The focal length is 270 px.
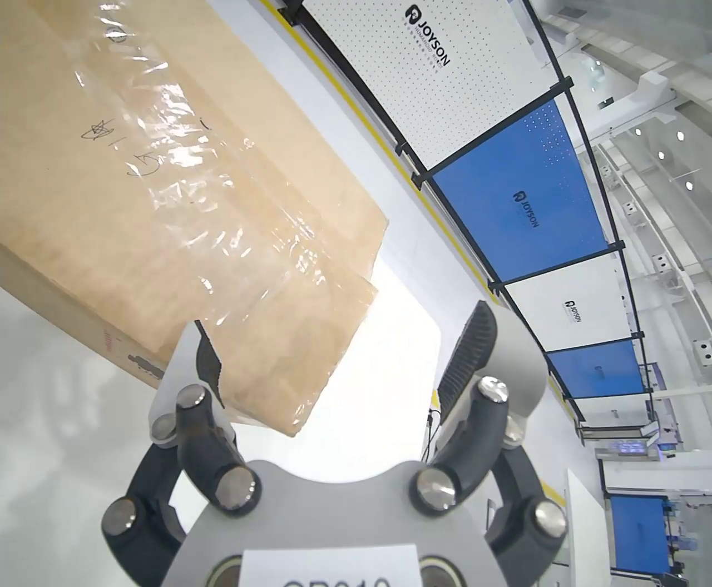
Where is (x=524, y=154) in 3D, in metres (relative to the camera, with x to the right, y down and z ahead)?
(1.414, -1.099, 1.987)

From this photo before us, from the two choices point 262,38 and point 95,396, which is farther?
point 262,38

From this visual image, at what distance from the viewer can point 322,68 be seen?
1.830 metres

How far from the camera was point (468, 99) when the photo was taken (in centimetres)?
183.3

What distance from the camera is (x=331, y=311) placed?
20.0 cm

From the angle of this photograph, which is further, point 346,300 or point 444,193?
point 444,193

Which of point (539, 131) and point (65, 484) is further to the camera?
point (539, 131)

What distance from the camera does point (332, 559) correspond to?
0.173 ft

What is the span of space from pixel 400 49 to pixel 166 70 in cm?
224.3

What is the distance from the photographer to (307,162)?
23.8 cm

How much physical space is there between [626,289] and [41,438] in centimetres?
384.5

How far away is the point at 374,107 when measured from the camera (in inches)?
81.82

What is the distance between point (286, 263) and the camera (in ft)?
0.612

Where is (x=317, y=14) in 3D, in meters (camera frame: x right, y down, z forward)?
(-0.165, -1.924, 1.696)

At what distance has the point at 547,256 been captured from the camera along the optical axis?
101.22 inches

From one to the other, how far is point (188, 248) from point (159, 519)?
0.124m

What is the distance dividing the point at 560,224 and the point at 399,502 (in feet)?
9.980
